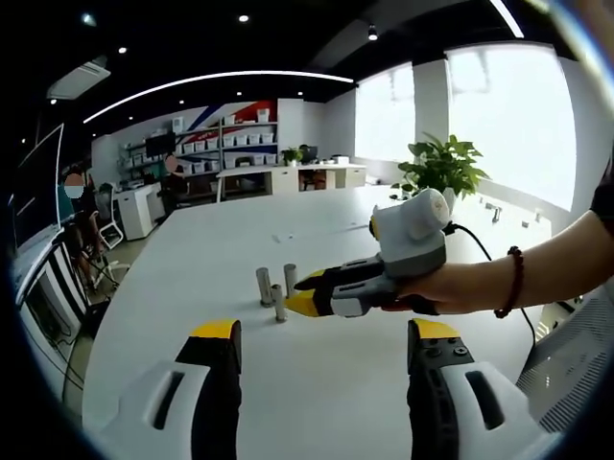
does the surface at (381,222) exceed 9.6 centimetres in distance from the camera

Yes.

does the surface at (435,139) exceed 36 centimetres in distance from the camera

Yes.

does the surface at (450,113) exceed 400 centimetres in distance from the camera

No.

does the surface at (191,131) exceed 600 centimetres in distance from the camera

No.

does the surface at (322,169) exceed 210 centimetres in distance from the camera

Yes.

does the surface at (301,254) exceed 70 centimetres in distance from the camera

No.

